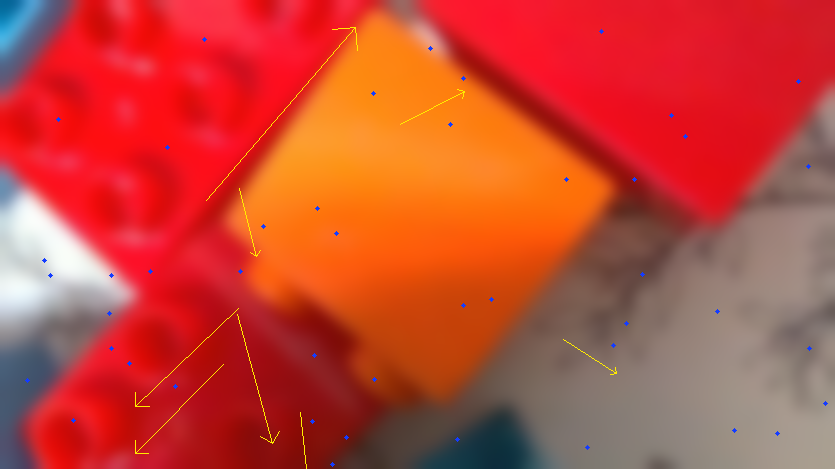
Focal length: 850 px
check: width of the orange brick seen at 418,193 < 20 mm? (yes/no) No.
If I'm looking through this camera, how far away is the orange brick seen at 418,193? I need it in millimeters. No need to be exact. 85
